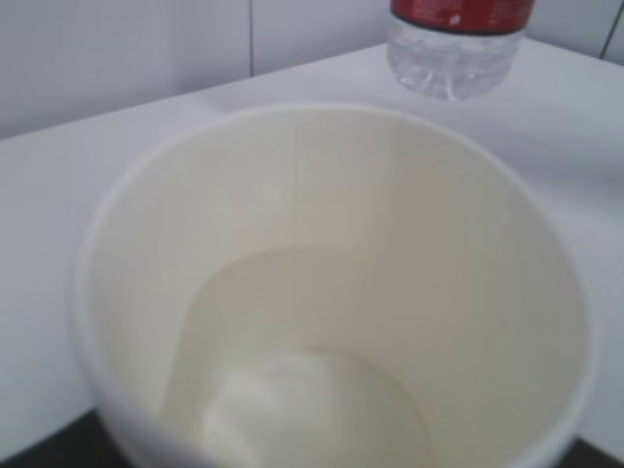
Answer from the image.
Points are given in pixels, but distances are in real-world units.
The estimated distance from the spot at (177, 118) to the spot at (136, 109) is 3.3cm.
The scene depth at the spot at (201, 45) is 39.9cm.
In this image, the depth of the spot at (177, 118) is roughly 36.3cm.
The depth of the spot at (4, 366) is 18.8cm.
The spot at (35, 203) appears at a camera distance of 26.9cm.
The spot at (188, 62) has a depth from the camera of 39.8cm.
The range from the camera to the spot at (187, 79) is 40.5cm.
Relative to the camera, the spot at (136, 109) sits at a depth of 36.5cm.
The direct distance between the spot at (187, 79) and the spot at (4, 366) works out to 27.9cm.
